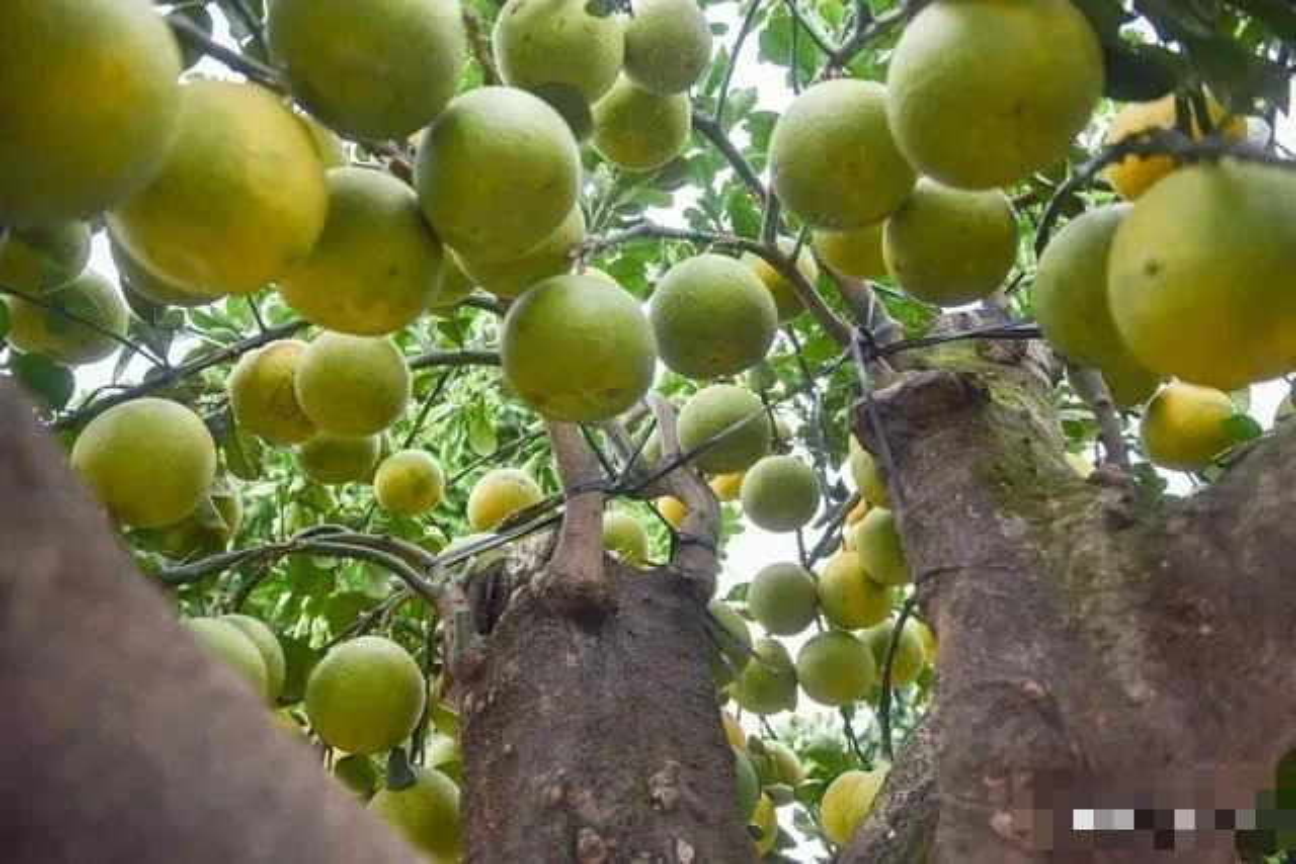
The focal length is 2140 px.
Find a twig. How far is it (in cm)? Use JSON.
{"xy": [175, 375], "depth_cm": 199.9}
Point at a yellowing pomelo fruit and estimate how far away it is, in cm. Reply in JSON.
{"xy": [229, 193], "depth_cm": 138.4}
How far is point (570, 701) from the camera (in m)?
1.878
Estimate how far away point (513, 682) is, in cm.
192.4
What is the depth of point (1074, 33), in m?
1.413
